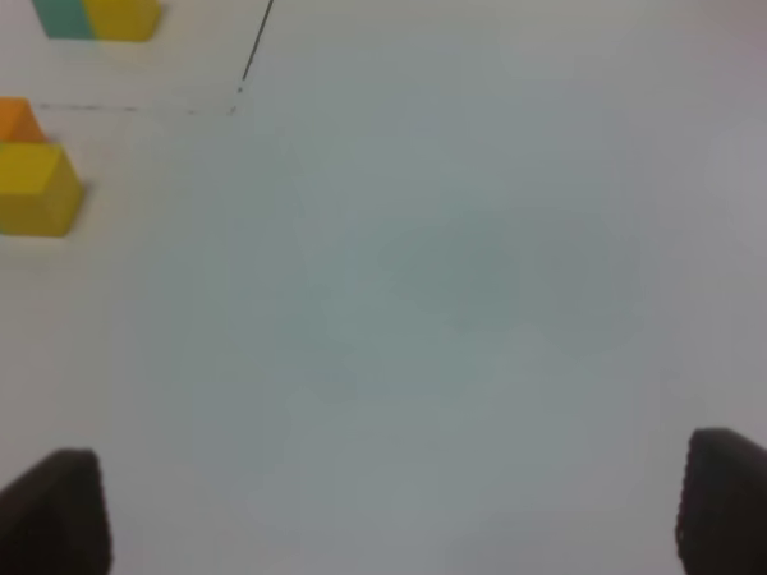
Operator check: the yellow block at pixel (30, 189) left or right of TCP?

left

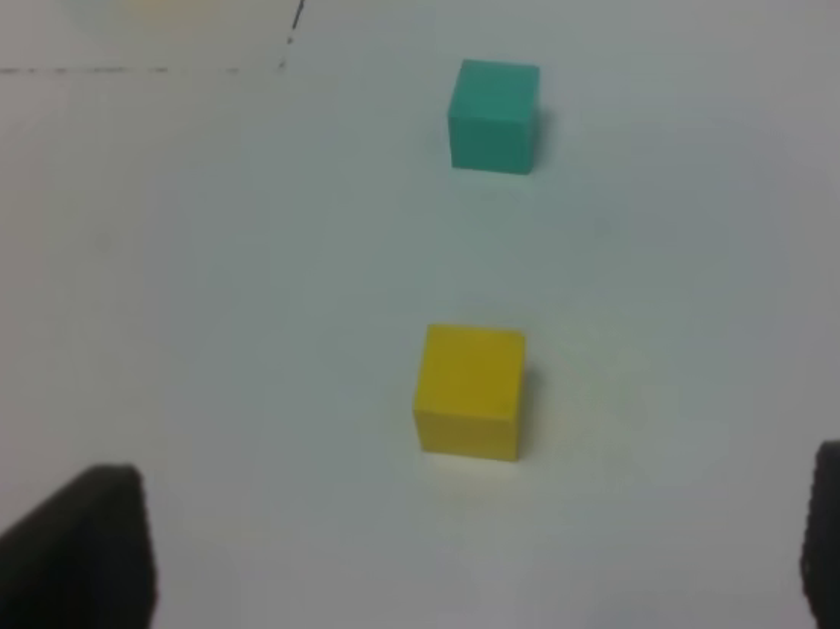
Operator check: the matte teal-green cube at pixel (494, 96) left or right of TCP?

right

